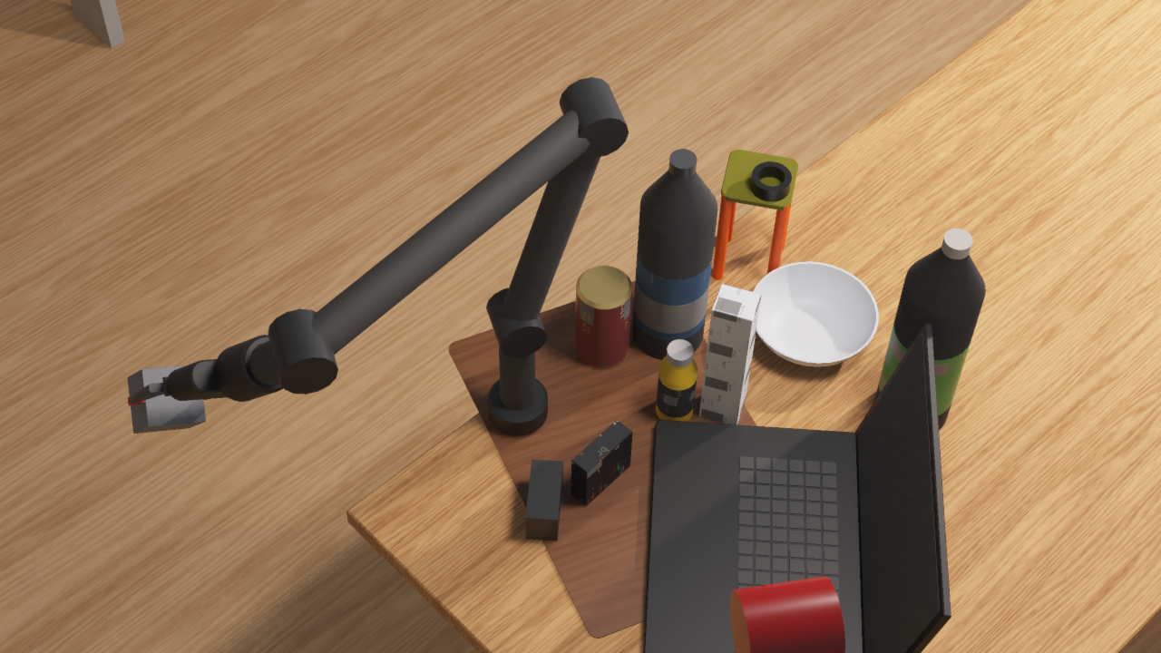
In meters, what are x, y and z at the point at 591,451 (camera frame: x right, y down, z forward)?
(0.013, 0.140, 2.012)

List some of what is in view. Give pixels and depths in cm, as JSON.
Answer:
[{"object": "can", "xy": [602, 316], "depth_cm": 208.8}, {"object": "laptop", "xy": [804, 520], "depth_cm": 203.2}]

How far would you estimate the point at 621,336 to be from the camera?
2132mm

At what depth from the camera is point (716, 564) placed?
1.994 m

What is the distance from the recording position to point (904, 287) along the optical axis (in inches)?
77.30

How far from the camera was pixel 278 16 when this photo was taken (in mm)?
3454

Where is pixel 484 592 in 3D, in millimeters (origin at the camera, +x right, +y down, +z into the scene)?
(-106, 294, 1984)

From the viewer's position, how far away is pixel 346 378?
115.43 inches

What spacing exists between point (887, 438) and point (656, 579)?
0.299m

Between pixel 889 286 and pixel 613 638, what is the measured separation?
609 millimetres

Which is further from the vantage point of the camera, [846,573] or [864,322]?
[864,322]

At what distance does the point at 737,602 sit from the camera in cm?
133.6

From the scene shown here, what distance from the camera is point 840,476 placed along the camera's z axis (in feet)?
6.785

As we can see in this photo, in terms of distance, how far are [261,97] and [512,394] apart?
144.5 cm

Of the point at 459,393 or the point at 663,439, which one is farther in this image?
the point at 459,393

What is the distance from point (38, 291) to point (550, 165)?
157.7 cm

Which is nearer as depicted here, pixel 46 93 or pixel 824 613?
pixel 824 613

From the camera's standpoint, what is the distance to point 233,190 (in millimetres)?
3180
